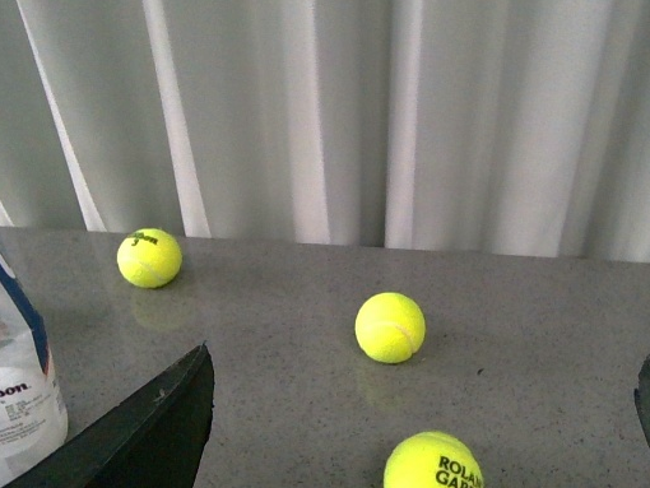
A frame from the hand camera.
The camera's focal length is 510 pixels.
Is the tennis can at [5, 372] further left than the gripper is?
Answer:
yes
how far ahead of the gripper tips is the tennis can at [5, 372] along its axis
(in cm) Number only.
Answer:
16.2
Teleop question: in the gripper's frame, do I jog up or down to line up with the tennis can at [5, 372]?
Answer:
down
